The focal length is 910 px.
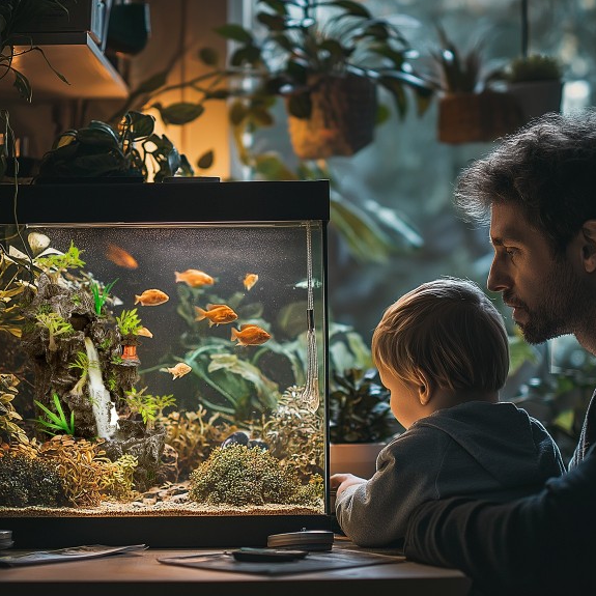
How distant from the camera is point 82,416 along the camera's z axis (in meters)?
1.80

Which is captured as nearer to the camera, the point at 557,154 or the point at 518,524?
the point at 518,524

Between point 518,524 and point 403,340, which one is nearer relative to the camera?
point 518,524

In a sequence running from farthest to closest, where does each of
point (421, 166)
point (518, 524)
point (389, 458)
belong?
point (421, 166) > point (389, 458) > point (518, 524)

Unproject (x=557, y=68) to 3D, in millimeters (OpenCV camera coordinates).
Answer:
(782, -692, 2735)

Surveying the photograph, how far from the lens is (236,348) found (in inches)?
71.9

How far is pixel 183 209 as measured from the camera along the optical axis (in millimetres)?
1693

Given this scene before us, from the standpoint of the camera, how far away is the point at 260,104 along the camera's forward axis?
281 centimetres

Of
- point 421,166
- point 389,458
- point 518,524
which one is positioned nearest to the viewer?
point 518,524

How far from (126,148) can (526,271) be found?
92cm

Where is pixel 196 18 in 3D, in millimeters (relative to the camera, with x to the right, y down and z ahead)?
(-317, -873, 2837)

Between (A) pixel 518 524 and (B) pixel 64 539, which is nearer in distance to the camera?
(A) pixel 518 524

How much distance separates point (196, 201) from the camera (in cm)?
169

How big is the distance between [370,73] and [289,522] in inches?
59.8

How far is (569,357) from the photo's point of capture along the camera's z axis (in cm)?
340

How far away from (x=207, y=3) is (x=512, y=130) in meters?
1.02

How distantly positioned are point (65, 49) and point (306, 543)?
3.76 feet

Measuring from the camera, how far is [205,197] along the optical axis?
1.69 meters

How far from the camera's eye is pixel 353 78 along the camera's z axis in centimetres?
264

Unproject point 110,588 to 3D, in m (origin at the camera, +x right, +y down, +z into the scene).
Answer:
(-0.27, 0.42, 1.31)

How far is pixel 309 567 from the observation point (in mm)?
1411

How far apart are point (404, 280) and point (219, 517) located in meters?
3.11

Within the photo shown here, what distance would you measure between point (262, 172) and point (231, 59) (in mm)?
364
